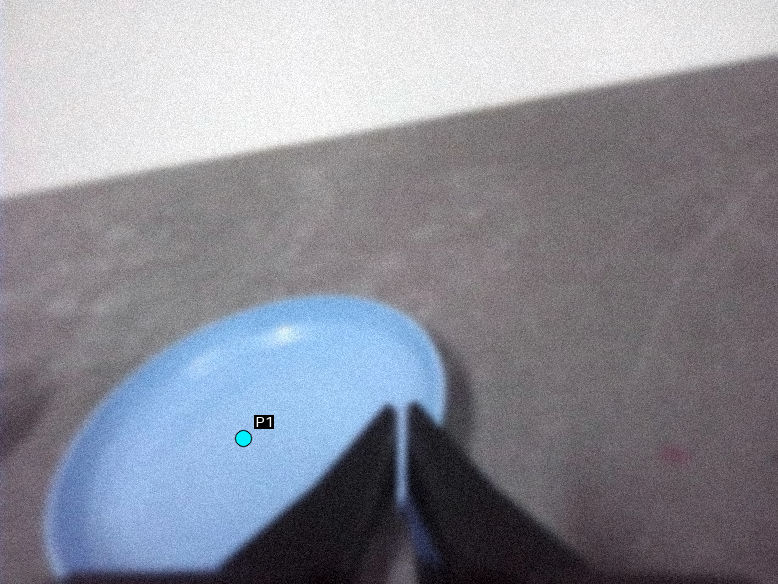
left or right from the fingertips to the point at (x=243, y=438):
Left
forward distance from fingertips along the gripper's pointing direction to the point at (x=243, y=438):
14 cm
